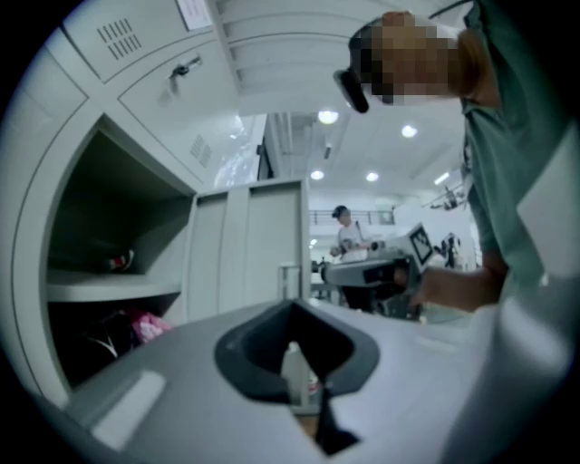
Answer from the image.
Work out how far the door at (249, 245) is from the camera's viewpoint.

About 0.21 m.

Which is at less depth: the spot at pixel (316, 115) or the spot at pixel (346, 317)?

The spot at pixel (346, 317).

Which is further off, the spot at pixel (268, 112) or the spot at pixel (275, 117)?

The spot at pixel (275, 117).

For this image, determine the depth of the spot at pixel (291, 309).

About 0.10 m.

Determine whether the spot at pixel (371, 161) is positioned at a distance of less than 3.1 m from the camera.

No.

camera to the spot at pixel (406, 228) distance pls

About 5.85 m.

